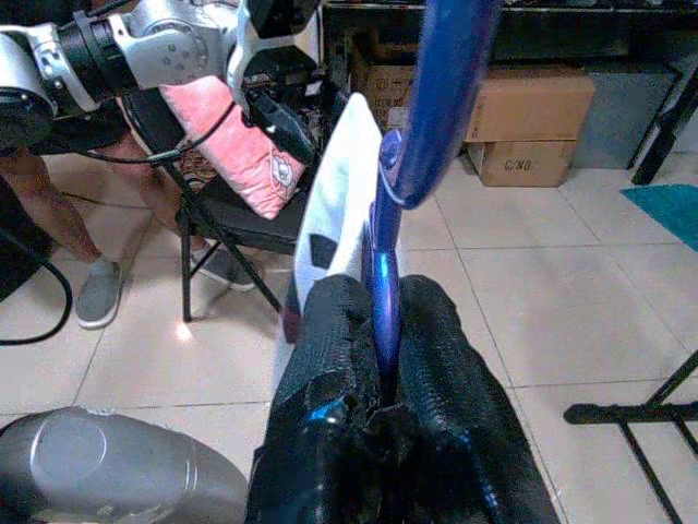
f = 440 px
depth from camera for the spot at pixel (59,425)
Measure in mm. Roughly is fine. 329 millimetres
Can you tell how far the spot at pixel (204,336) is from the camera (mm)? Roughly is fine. 1173 millimetres
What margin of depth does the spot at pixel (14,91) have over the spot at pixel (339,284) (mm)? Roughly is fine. 223 millimetres
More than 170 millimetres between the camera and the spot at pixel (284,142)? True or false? true
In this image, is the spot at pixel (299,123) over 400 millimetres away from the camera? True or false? false
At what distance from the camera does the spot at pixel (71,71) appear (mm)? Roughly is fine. 331 millimetres
